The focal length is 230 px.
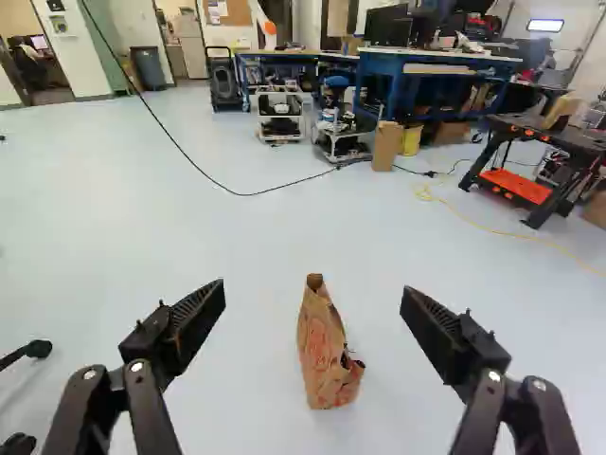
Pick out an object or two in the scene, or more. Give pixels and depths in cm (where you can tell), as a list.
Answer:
- tall brown cardboard box [386,147]: 223.3 cm
- blue workbench [425,81]
- pale blue floor [226,246]: 144.6 cm
- yellow bin [412,141]: 263.6 cm
- yellow cord [474,225]
- white wheeled cart [281,116]: 261.9 cm

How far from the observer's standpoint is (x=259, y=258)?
1384 millimetres

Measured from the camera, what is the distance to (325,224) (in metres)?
1.66

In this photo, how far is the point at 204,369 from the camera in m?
0.90

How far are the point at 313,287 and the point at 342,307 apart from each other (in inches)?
14.71

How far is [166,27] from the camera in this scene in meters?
5.87

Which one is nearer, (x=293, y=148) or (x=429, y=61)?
(x=429, y=61)

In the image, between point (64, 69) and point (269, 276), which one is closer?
point (269, 276)

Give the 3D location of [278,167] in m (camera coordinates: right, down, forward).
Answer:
(-0.346, -0.743, 2.389)

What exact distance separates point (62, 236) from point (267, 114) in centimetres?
216.9

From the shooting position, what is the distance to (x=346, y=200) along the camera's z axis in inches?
75.24

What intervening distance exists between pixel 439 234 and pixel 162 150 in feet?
10.04

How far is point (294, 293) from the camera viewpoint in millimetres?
1193

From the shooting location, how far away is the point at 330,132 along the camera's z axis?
7.724ft

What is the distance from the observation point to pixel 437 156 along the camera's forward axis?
8.973 ft

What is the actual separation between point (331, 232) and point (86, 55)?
592.4 centimetres

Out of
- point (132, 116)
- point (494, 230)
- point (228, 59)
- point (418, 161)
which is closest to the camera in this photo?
point (494, 230)

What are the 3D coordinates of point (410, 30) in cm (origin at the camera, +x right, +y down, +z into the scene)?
(90.5, -188.6, 201.1)
